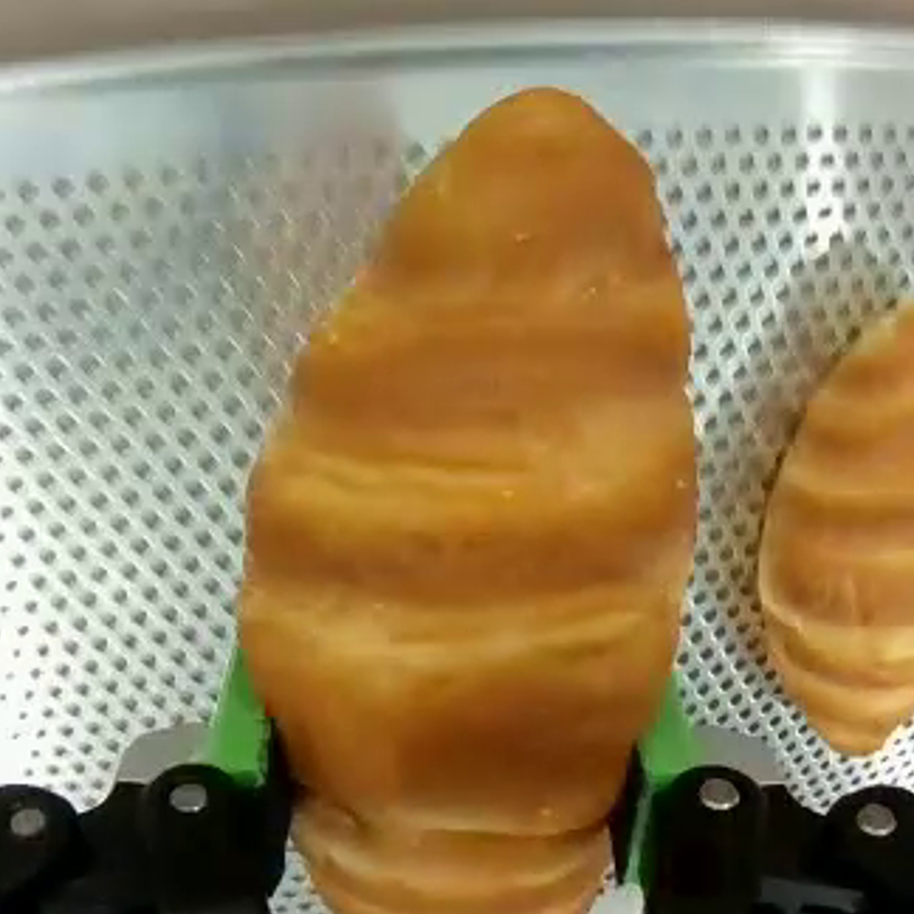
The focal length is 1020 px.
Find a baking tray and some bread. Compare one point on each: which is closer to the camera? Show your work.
Baking tray: pixel (46, 277), depth ~ 22.3 cm
Bread: pixel (475, 495), depth ~ 10.4 cm
Depths: 10.4 < 22.3
Closer: bread
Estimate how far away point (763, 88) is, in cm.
24.3
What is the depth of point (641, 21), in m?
0.234
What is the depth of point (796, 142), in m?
0.250
